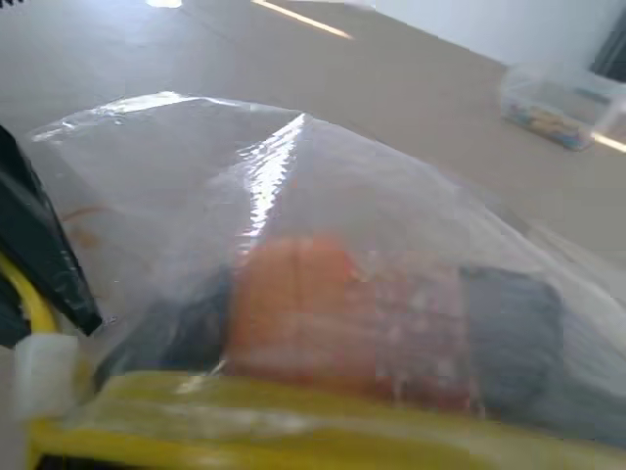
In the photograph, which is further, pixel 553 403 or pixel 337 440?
pixel 553 403

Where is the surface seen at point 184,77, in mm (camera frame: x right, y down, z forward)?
(-102, -132, 321)

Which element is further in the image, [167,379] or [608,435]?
[608,435]

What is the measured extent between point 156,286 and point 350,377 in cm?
9.2

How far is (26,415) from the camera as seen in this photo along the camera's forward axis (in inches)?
2.87

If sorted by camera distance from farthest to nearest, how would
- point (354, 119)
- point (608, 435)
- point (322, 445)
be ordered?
1. point (354, 119)
2. point (608, 435)
3. point (322, 445)

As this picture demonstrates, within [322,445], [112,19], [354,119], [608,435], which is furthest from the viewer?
[112,19]

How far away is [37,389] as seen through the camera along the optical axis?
0.077 meters

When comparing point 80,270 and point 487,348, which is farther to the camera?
point 487,348

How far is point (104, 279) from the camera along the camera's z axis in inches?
6.76

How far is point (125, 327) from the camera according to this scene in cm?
15.3

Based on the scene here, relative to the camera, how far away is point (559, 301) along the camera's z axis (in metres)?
0.176

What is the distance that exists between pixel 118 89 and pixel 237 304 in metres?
0.219

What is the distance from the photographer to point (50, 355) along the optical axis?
82 millimetres

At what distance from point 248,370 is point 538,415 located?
10.1 cm

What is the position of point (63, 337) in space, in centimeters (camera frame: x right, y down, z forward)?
(-5.5, 2.3, 8.6)

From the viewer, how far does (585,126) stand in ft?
1.127

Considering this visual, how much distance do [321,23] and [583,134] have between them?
1.231 ft

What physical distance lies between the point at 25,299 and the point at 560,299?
20.3 centimetres

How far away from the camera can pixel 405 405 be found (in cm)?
12.4

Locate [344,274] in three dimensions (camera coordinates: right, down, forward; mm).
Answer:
(17, 18, 171)

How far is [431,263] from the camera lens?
18.4 centimetres

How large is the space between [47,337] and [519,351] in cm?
15.7
